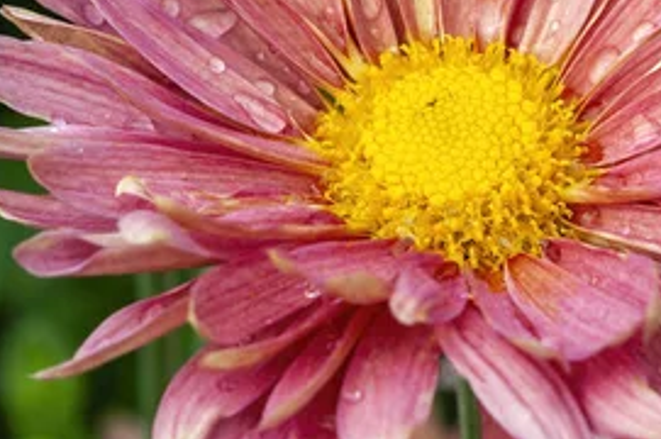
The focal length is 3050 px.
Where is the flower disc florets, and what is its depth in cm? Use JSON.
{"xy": [454, 152], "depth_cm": 21.0}
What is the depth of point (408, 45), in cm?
21.9
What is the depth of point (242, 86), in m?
0.206
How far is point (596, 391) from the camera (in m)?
0.182
